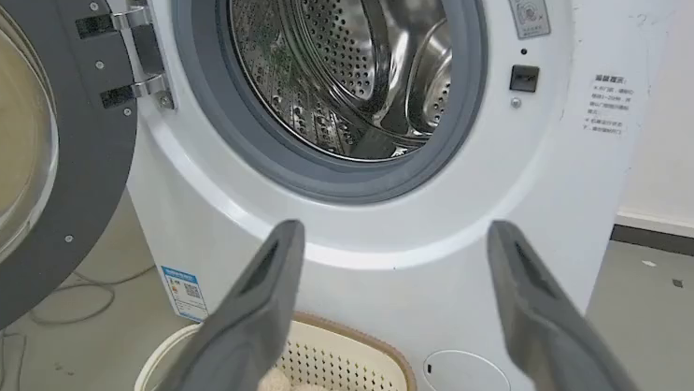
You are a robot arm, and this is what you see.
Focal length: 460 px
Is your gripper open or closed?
It is open.

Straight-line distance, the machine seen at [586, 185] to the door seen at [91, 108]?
My estimate is 49 cm.

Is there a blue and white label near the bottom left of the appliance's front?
Yes, there is a blue and white label there.

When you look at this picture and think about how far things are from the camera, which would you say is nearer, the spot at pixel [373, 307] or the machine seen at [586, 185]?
Closer: the machine seen at [586, 185]

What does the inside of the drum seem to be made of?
The drum seems to be made of shiny metal.

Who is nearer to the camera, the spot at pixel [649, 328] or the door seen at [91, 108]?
The door seen at [91, 108] is the nearer one.

